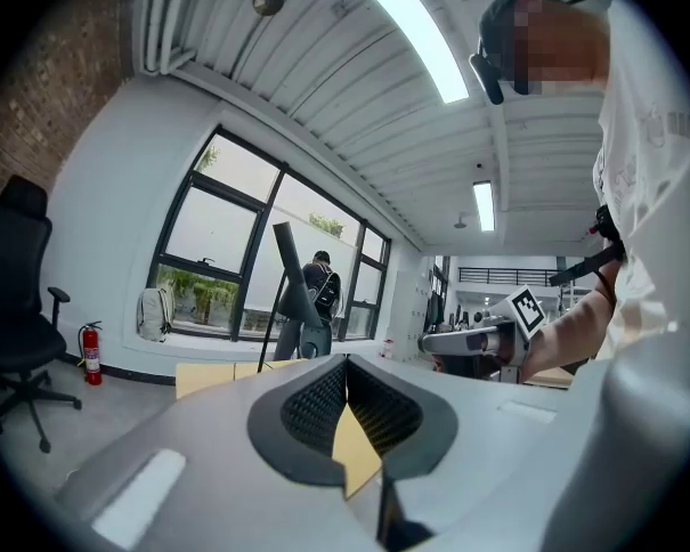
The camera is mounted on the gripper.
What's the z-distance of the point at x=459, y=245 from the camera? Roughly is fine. Approximately 3.8m.
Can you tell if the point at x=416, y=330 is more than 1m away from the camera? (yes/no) Yes.
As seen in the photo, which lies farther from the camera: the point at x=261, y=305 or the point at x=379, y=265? The point at x=379, y=265.
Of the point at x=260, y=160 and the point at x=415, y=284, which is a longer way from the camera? The point at x=415, y=284.
